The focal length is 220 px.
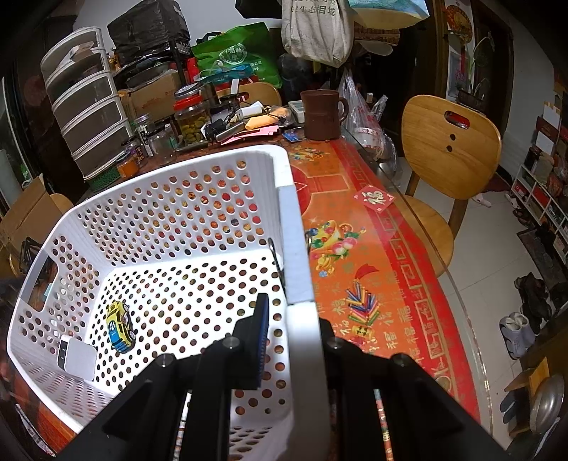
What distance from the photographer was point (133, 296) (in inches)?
8.81

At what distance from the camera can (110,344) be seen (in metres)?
0.180

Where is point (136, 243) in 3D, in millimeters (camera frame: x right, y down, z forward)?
(-185, 0, 233)

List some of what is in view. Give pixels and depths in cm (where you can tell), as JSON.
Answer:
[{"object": "yellow toy car", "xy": [121, 326], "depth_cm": 17.8}, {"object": "white perforated basket", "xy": [199, 226], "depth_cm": 22.5}, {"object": "white adapter", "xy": [76, 357]}]

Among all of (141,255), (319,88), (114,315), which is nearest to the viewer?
(114,315)

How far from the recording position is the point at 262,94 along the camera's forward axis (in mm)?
817

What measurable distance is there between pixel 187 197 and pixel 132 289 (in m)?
0.150

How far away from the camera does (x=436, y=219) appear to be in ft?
2.423

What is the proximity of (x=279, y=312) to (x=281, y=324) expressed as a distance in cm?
1.2

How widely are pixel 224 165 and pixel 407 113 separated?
81.5 centimetres

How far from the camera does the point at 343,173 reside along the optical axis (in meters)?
0.361

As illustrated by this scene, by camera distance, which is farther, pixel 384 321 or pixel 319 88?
pixel 319 88

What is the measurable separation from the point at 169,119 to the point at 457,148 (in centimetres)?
100.3

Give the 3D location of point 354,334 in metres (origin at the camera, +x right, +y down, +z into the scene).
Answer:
(0.067, 0.085, 0.182)

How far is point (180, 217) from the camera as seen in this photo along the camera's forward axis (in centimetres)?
21.5

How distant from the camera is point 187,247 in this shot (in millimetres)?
242

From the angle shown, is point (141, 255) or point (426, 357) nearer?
point (426, 357)

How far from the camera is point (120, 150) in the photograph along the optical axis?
0.526m
